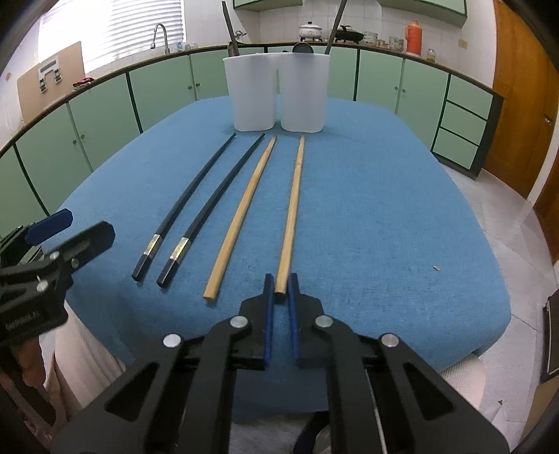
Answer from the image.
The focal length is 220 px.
pixel 407,300 z-depth:
11.7 centimeters
lens-to-blue table near 384,210 distance:
17.6 centimeters
Euclidean distance pixel 432,88 to the blue table near 384,210:
164.3 centimeters
depth order pixel 143,141 vs pixel 442,214 - farther:
Pixel 143,141
depth reading for pixel 432,88:
100.5 centimeters
sensor-to-pixel 119,100 distance:
87.8 centimeters
closer to camera (pixel 168,211 vs pixel 355,62):
Pixel 168,211
